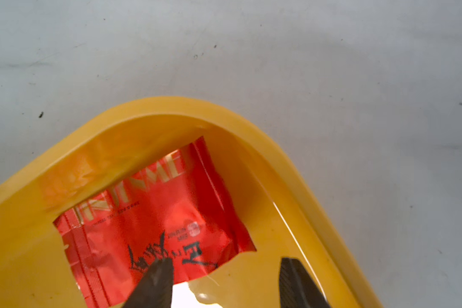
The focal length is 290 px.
[INFO] the red tea bag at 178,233 offset left or right of the jaws: Left by 2.4 centimetres.
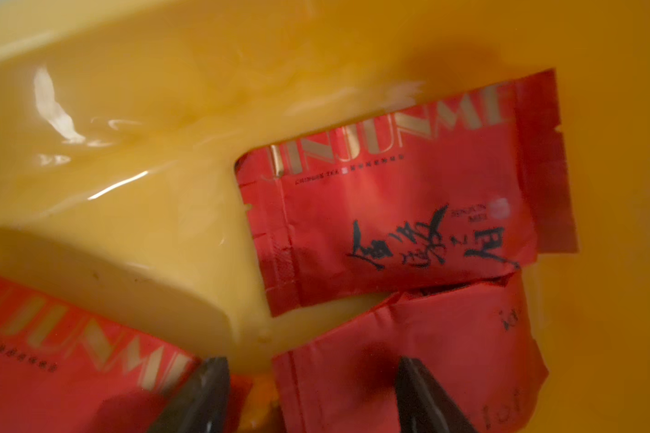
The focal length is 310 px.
[INFO] the red tea bag at 421,197 offset left or right of the jaws: Right by 3.1 centimetres.
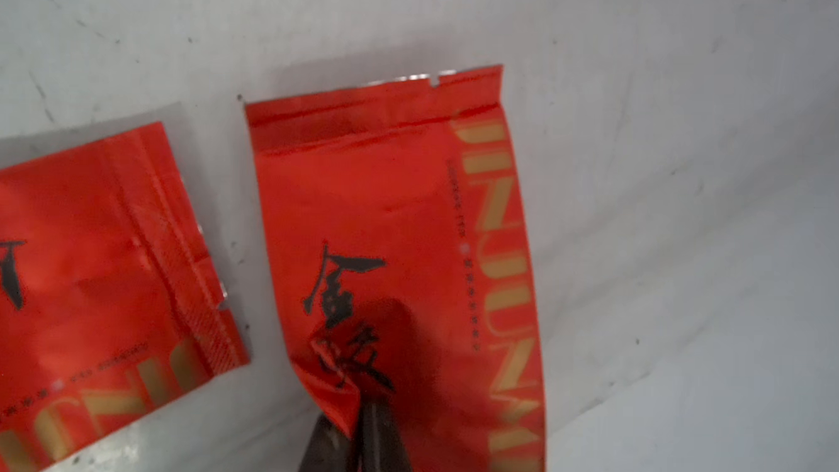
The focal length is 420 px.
[INFO] the red tea bag at 386,165 offset left or right of the jaws: Right by 0.5 centimetres.
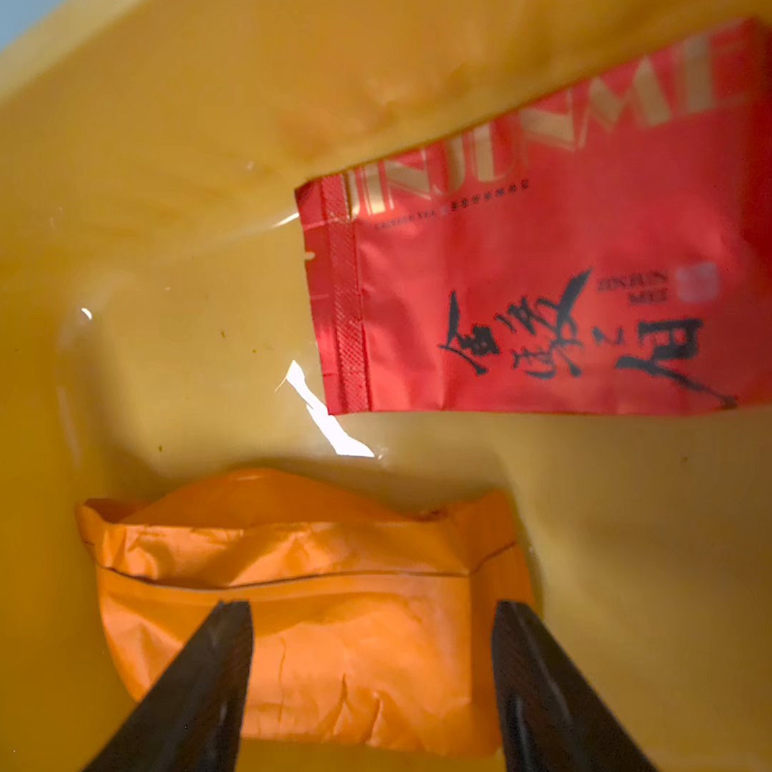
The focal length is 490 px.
[INFO] the red tea bag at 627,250 offset left or right of the jaws: Right by 4.1 centimetres.
